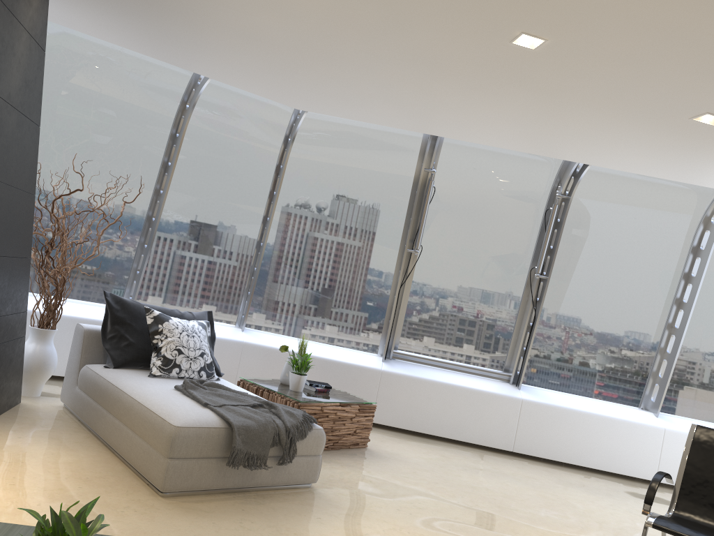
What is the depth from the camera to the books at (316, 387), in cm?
580.0
